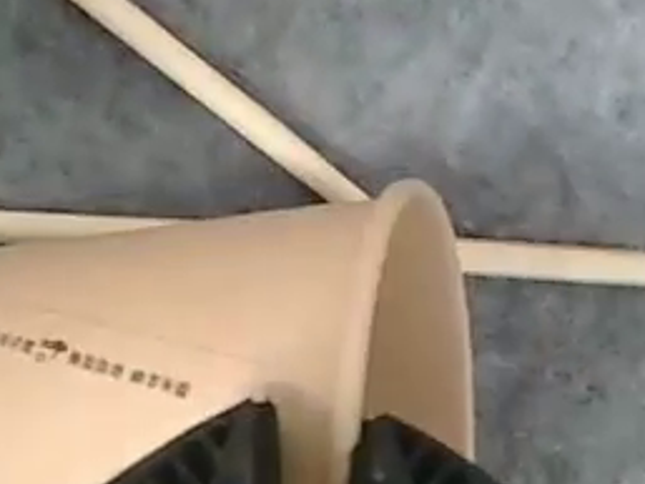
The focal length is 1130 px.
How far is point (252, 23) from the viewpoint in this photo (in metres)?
0.191

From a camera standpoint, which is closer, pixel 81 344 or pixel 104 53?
pixel 81 344

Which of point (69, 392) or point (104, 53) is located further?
point (104, 53)

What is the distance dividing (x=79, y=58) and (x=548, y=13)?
0.079m

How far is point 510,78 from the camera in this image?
7.60 inches

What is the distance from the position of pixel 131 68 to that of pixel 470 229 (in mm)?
64

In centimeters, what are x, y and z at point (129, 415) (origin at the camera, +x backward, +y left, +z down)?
(-12.9, 2.2, 2.0)

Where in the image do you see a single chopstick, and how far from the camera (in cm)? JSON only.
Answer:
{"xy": [616, 264], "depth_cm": 19.6}

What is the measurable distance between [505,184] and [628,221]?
2.3 cm

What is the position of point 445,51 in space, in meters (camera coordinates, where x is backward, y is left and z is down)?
(-0.192, -0.021, -0.032)

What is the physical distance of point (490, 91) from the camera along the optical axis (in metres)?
0.193

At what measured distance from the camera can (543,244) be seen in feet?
0.649

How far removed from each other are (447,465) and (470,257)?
8.5 cm

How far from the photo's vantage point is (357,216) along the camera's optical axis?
0.136m

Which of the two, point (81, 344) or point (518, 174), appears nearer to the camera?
point (81, 344)

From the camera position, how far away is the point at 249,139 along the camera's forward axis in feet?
0.636

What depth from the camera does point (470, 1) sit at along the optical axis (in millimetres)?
191

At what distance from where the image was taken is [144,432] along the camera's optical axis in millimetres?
128
